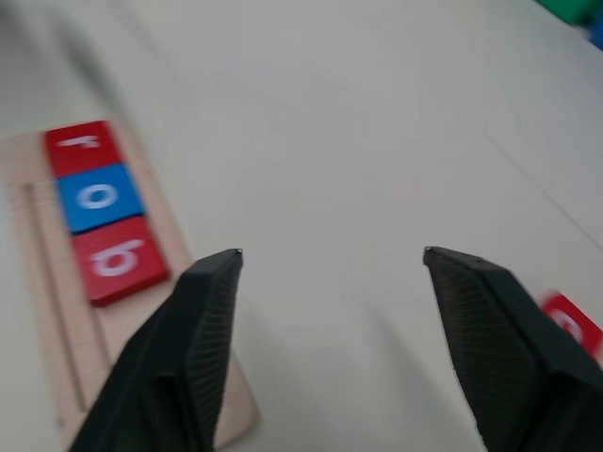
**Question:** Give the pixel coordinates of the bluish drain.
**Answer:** This image doesn't seem to have a bluish drain in it.

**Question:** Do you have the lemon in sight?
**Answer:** no

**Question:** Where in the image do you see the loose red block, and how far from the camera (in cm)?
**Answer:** (569, 319), 20.6cm

